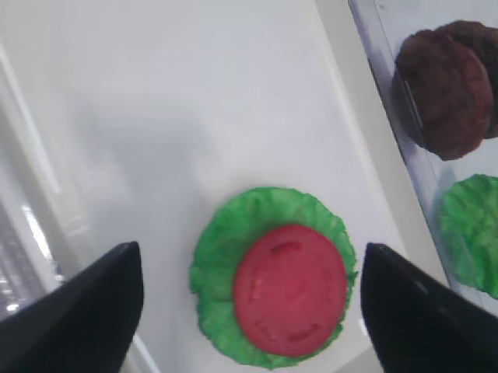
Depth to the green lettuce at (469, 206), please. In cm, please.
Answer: About 31.8 cm.
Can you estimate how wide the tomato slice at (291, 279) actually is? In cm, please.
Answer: About 6.7 cm.
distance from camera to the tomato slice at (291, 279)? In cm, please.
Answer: About 21.5 cm.
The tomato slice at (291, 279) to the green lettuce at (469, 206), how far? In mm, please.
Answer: About 191 mm.
